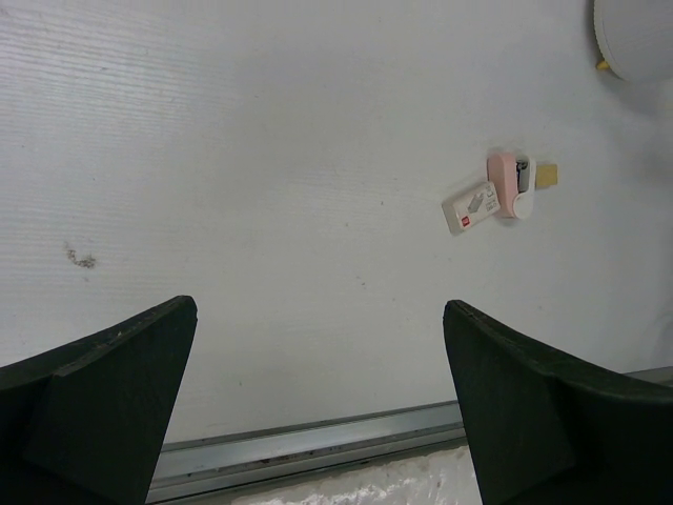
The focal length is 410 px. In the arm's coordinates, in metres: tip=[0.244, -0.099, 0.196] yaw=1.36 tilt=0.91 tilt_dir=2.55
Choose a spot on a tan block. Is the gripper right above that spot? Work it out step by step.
Tan block: pixel (547, 174)
Where the gripper would land: (223, 269)
Offset right in the image ≈ 0.327 m
Offset up in the image ≈ 0.090 m
Image right, in the arm's axes = (cos(yaw), sin(yaw)) = (cos(1.36), sin(1.36)) = (0.209, 0.978)
Image up, in the arm's axes = (-sin(yaw), cos(yaw)) = (-0.978, 0.209)
Move = offset right * image right + offset up * image up = 0.327 * (0.209, 0.978) + 0.090 * (-0.978, 0.209) = (-0.020, 0.339) m
New position = tip + move = (0.244, -0.099) + (-0.020, 0.339) = (0.224, 0.240) m
Distance to move = sqrt((-0.020)^2 + 0.339^2) = 0.340 m
Lined up (within 0.02 m)? 0.340 >= 0.02, so no
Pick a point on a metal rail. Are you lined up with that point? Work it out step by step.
Metal rail: pixel (317, 443)
Where the gripper would land: (223, 269)
Offset right in the image ≈ 0.081 m
Offset up in the image ≈ -0.160 m
Image right, in the arm's axes = (cos(yaw), sin(yaw)) = (cos(1.36), sin(1.36)) = (0.209, 0.978)
Image up, in the arm's axes = (-sin(yaw), cos(yaw)) = (-0.978, 0.209)
Move = offset right * image right + offset up * image up = 0.081 * (0.209, 0.978) + (-0.160) * (-0.978, 0.209) = (0.173, 0.046) m
New position = tip + move = (0.244, -0.099) + (0.173, 0.046) = (0.417, -0.053) m
Distance to move = sqrt(0.173^2 + 0.046^2) = 0.179 m
Lined up (within 0.02 m)? 0.179 >= 0.02, so no
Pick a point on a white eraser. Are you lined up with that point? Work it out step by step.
White eraser: pixel (470, 206)
Where the gripper would land: (223, 269)
Offset right in the image ≈ 0.224 m
Offset up in the image ≈ 0.053 m
Image right, in the arm's axes = (cos(yaw), sin(yaw)) = (cos(1.36), sin(1.36)) = (0.209, 0.978)
Image up, in the arm's axes = (-sin(yaw), cos(yaw)) = (-0.978, 0.209)
Move = offset right * image right + offset up * image up = 0.224 * (0.209, 0.978) + 0.053 * (-0.978, 0.209) = (-0.005, 0.230) m
New position = tip + move = (0.244, -0.099) + (-0.005, 0.230) = (0.239, 0.131) m
Distance to move = sqrt((-0.005)^2 + 0.230^2) = 0.230 m
Lined up (within 0.02 m)? 0.230 >= 0.02, so no
